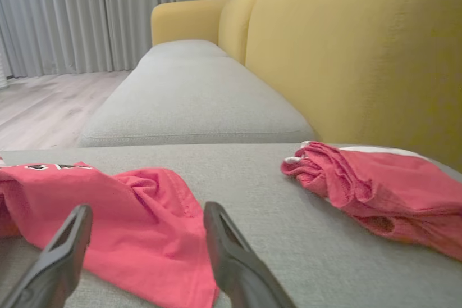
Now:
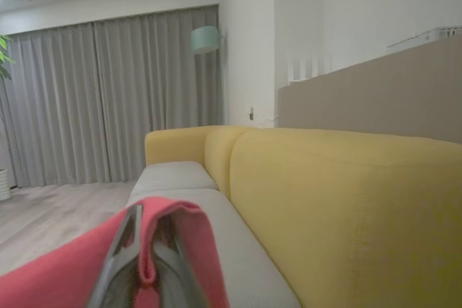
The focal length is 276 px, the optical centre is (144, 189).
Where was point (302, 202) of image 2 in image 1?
[333, 15]
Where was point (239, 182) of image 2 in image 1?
[258, 41]
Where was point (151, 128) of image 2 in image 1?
[159, 4]
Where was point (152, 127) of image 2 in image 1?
[160, 3]
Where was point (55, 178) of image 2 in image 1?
[53, 67]
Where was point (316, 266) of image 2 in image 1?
[337, 80]
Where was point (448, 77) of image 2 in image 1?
out of view
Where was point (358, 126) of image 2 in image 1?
out of view
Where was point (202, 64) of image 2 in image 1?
out of view
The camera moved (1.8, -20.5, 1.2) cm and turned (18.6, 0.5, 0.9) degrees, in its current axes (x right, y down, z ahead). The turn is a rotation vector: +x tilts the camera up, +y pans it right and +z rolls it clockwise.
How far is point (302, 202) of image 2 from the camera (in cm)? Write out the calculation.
Match in image 1: (333, 15)
Lens distortion: too large to triangulate
Depth ~ 64.5 cm
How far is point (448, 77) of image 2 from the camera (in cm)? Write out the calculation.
Match in image 1: out of view, so can't triangulate
Depth ~ 55.7 cm
